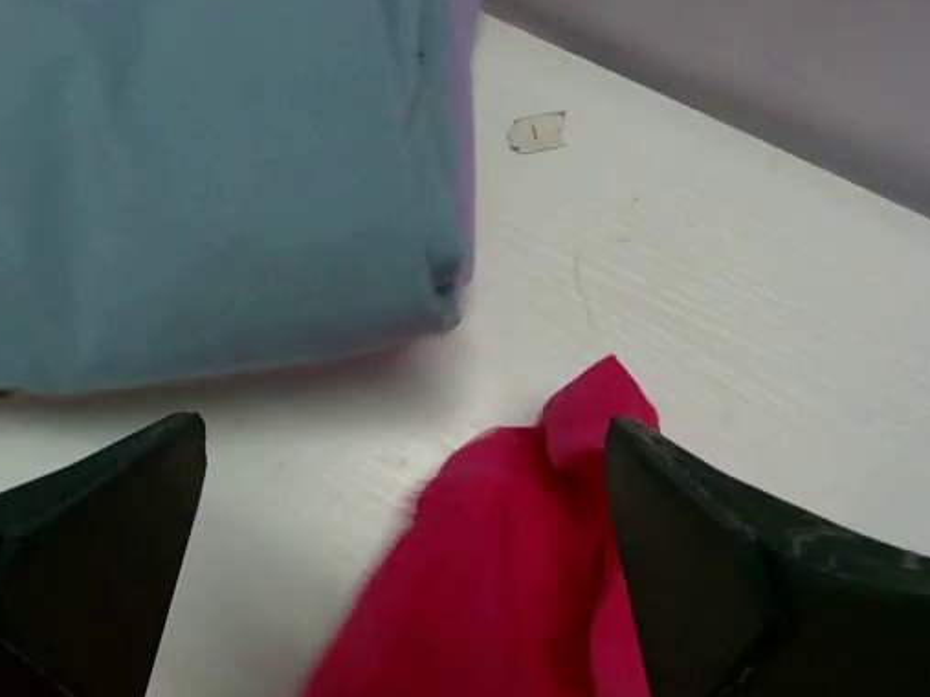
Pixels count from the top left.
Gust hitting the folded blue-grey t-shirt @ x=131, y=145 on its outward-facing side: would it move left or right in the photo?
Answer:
Right
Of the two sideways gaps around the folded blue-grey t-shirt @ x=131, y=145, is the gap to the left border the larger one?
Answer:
No
